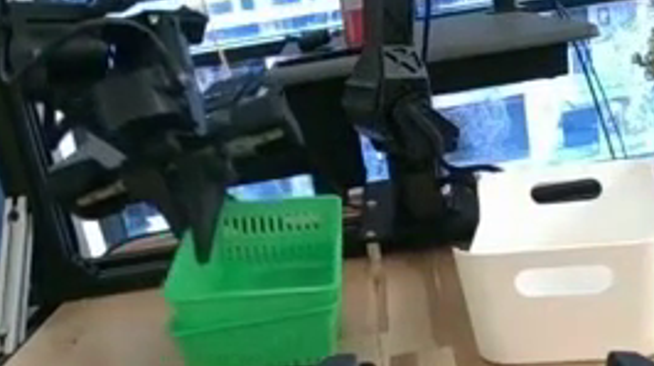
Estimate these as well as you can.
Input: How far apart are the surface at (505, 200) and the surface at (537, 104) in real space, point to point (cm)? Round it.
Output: 267
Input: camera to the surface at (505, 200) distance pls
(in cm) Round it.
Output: 65
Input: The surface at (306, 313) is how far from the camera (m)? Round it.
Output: 0.51
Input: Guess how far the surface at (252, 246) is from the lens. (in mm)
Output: 676
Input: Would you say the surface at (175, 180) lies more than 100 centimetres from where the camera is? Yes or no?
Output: No
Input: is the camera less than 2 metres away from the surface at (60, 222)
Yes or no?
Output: Yes
